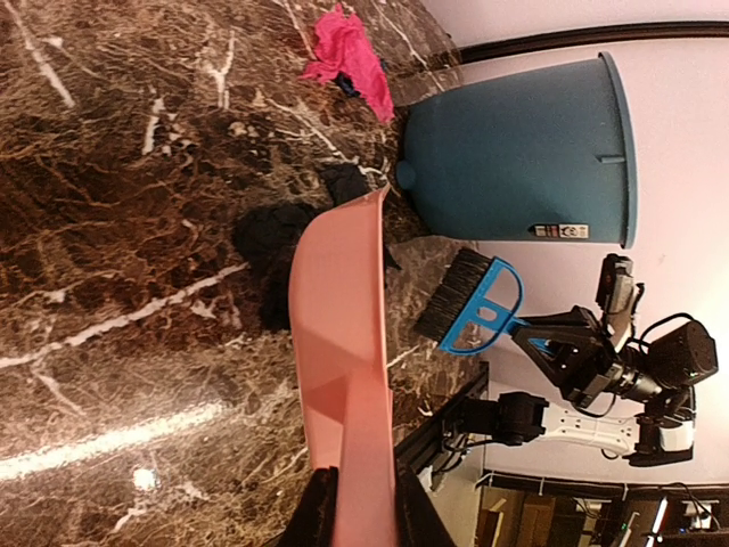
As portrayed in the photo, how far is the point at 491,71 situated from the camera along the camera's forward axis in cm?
80.1

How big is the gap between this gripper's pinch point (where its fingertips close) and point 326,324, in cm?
5.3

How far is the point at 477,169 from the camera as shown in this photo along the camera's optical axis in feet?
1.308

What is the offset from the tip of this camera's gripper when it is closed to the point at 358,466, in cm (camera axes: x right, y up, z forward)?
(-0.2, 0.9, -0.9)

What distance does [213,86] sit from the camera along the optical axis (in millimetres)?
240

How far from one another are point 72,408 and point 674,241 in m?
0.921

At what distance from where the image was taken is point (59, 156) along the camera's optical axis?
0.157 m

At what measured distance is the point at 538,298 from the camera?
2.508 ft

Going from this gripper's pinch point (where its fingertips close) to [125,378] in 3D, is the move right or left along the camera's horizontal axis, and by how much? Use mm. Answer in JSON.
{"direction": "left", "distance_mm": 131}

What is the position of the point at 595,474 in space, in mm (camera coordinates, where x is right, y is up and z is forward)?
(540, -449, 684)

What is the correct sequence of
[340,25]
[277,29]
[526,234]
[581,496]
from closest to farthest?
[277,29] → [340,25] → [526,234] → [581,496]

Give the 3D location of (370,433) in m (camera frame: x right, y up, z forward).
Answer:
(0.004, -0.041, 0.096)

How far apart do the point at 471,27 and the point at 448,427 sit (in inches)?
31.32

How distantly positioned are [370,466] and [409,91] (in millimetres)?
529

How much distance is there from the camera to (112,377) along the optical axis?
182 millimetres

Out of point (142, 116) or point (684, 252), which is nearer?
point (142, 116)

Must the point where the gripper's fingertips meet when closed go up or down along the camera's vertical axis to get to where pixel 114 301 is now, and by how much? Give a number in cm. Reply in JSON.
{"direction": "up", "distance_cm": 3.9}

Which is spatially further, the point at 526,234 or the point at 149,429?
the point at 526,234

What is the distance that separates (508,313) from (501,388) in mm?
547

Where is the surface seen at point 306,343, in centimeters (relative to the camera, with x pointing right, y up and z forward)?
(-1.6, -2.4, 13.2)

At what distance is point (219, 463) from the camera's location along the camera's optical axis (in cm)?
24.0

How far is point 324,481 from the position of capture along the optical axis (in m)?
0.081

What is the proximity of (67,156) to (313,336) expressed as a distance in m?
0.163

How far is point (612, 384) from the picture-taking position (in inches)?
13.32

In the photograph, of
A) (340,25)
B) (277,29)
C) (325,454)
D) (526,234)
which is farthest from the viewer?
(526,234)

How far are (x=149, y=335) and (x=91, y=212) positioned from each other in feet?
0.255

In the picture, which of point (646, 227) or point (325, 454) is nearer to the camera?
point (325, 454)
